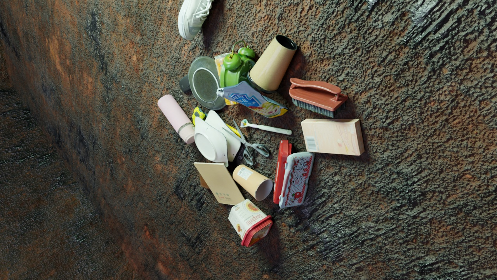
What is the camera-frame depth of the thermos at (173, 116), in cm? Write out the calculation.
Opposite edges: (162, 96), (194, 141)
Real size across the line of sight ~ 20.4 cm
Size in pixels = sqrt((194 - 162)**2 + (141 - 96)**2) = 55 px
Focal length ~ 360 px
Distance from the camera = focal length * real size / size in pixels = 360 * 20.4 / 55 = 133.5 cm
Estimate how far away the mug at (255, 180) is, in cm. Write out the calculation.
Opposite edges: (236, 166), (268, 195)
Real size across the line of sight ~ 13.8 cm
Size in pixels = sqrt((268 - 236)**2 + (195 - 166)**2) = 43 px
Distance from the camera = focal length * real size / size in pixels = 360 * 13.8 / 43 = 115.5 cm
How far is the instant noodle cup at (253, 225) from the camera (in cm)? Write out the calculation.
Opposite edges: (240, 202), (260, 239)
Real size across the line of sight ~ 14.5 cm
Size in pixels = sqrt((260 - 240)**2 + (239 - 202)**2) = 42 px
Distance from the camera = focal length * real size / size in pixels = 360 * 14.5 / 42 = 124.3 cm
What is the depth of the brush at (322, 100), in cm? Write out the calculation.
Opposite edges: (290, 80), (347, 100)
Real size across the line of sight ~ 14.3 cm
Size in pixels = sqrt((347 - 290)**2 + (100 - 80)**2) = 60 px
Distance from the camera = focal length * real size / size in pixels = 360 * 14.3 / 60 = 85.8 cm
